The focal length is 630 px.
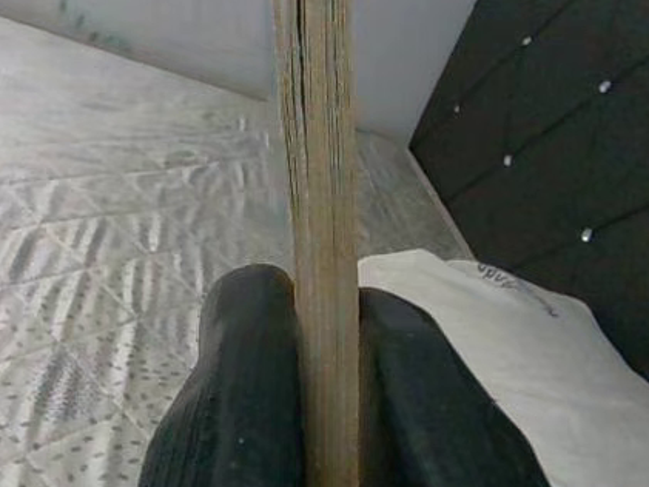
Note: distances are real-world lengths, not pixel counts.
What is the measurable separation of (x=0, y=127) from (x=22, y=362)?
0.474m

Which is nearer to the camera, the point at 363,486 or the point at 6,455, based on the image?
the point at 363,486

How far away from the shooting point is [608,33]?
0.961 metres

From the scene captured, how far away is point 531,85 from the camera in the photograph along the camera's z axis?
1.098 metres

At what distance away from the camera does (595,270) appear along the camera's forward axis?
0.865 meters

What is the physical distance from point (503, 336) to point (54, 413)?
435 mm

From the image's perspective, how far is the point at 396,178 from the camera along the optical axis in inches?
50.80

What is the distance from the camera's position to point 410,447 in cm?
6.2

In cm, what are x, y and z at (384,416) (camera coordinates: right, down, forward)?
(0.6, 1.9, 6.7)

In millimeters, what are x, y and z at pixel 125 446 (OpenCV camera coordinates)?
(-173, 177, 531)

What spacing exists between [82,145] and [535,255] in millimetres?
706

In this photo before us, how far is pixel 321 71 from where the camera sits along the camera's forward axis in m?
0.086

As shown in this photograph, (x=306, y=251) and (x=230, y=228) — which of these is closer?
(x=306, y=251)

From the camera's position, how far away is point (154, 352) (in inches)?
25.13

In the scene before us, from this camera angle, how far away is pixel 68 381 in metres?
0.562

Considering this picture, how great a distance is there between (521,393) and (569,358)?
94 mm

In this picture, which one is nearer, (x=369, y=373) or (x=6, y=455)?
(x=369, y=373)
